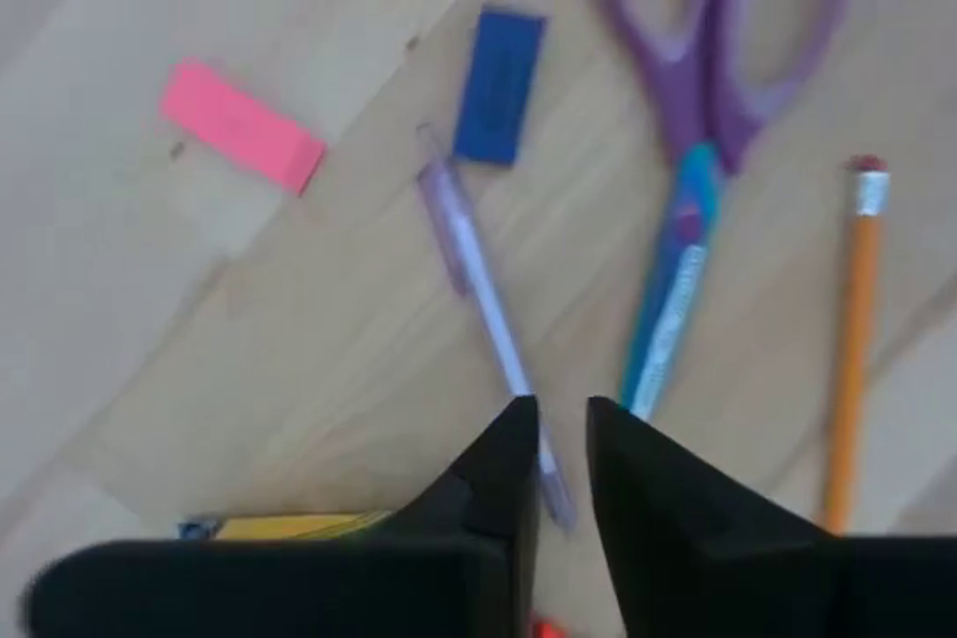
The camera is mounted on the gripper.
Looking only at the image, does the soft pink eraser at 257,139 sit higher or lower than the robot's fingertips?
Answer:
In the image, the soft pink eraser at 257,139 appears higher than the robot's fingertips.
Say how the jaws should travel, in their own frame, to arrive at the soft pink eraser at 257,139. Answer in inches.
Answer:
The hand-frame displacement from the fingertips to the soft pink eraser at 257,139 is 3.6 inches to the left, 1.9 inches up and 3.7 inches forward.
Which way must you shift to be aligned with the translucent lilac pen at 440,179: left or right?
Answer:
Left, no doubt.
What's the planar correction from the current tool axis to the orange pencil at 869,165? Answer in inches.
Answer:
The in-plane displacement from the gripper axis to the orange pencil at 869,165 amounts to 4.3 inches to the right and 1.6 inches up.
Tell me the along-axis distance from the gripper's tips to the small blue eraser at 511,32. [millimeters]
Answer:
It's 103 millimeters.
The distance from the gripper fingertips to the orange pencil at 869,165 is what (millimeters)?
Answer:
155 millimeters.
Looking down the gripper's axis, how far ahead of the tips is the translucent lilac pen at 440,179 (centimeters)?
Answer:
About 9.7 centimeters along the axis.
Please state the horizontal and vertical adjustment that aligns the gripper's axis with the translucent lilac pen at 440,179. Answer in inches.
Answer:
Move 1.4 inches to the left and 1.4 inches up.
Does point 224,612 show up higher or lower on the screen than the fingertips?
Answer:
Point 224,612 is lower in the shot.
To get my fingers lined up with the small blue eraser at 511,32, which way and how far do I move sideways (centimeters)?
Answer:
It's 1.1 centimeters to the left.
